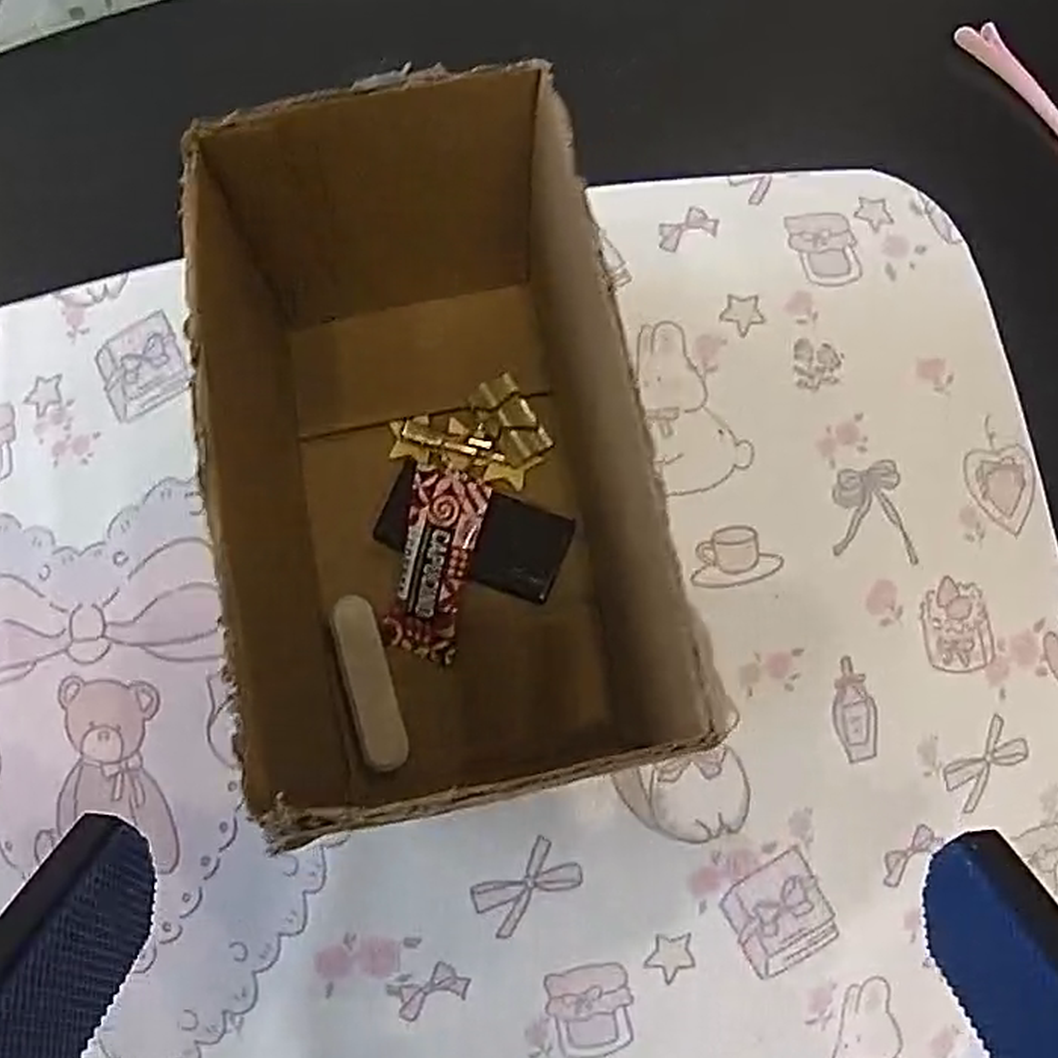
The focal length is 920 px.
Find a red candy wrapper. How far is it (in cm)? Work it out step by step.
Location: (443, 511)
Endpoints: (413, 651), (455, 472)
Span in pixels = sqrt((455 - 413)^2 + (651 - 472)^2) = 184 px
True span ≈ 6.6 cm
Distance = focal length * true span / span in pixels = 920 * 6.6 / 184 = 33.0 cm
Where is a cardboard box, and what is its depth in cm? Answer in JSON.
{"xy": [384, 245], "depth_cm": 31.3}
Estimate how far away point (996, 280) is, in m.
0.364
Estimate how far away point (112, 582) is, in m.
0.333
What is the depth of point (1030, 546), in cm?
34.1
